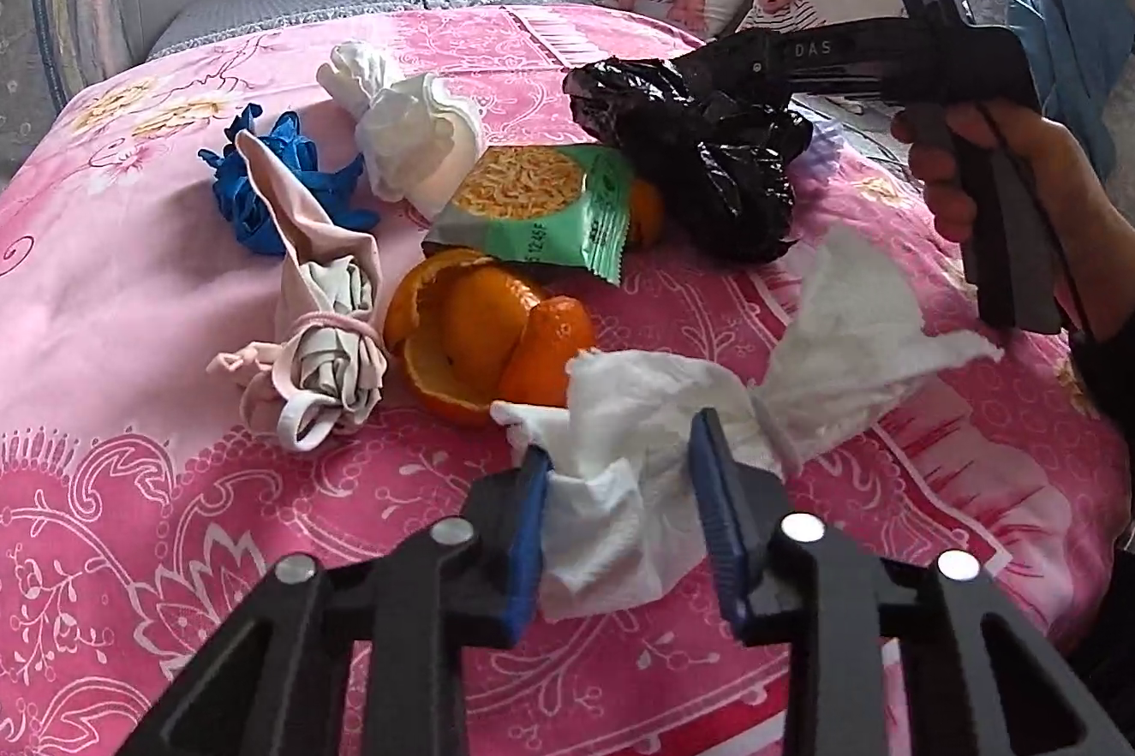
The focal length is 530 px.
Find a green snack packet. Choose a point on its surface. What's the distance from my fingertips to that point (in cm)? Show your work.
Where the fingertips would meet: pixel (623, 439), depth ~ 13.1 cm
Green snack packet: pixel (530, 204), depth ~ 16.7 cm
Ahead = object depth - fingertip depth = 16.7 - 13.1 = 3.6 cm
Right of the fingertips ~ -3.0 cm
Down from the fingertips ~ -6.6 cm
Total distance = sqrt(ahead**2 + right**2 + down**2) = sqrt(3.6**2 + (-3.0)**2 + (-6.6)**2) = 8.1 cm
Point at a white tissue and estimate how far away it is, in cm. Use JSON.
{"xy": [621, 525], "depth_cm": 10.5}
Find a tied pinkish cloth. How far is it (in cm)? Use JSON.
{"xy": [312, 374], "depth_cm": 12.2}
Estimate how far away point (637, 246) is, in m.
0.213
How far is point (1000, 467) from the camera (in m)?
0.150
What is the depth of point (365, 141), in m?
0.214
